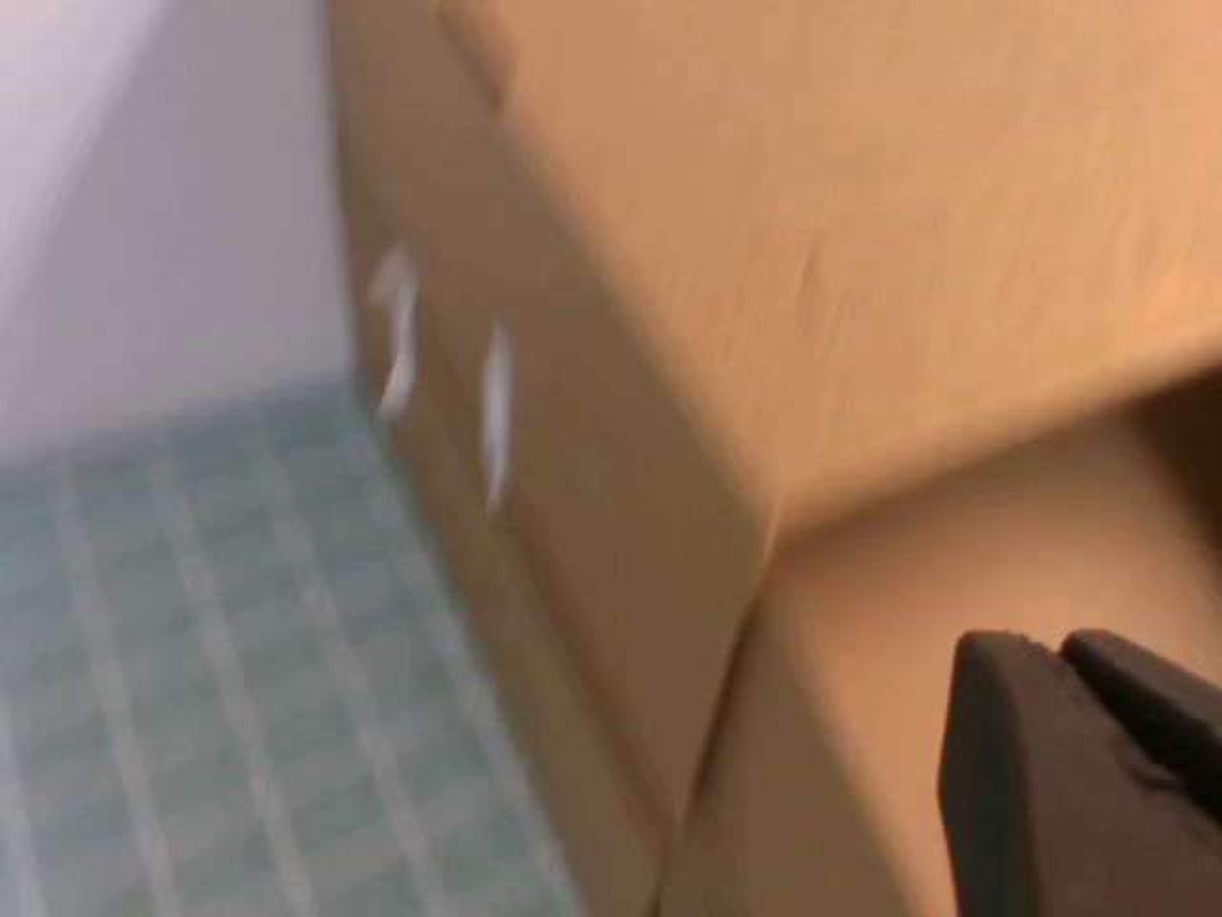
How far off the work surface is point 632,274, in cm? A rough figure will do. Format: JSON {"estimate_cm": 30}
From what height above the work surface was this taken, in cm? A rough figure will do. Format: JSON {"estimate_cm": 49}
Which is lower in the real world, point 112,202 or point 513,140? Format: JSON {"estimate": "point 112,202"}
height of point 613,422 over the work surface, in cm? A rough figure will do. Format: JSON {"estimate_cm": 26}
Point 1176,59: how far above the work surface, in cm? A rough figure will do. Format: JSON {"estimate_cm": 29}
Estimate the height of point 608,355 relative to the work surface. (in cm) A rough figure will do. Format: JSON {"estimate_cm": 28}
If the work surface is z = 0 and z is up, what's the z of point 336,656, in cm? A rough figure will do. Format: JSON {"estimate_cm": 0}
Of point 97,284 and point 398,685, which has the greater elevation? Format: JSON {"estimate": "point 97,284"}
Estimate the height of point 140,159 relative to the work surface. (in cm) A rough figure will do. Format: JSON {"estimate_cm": 17}
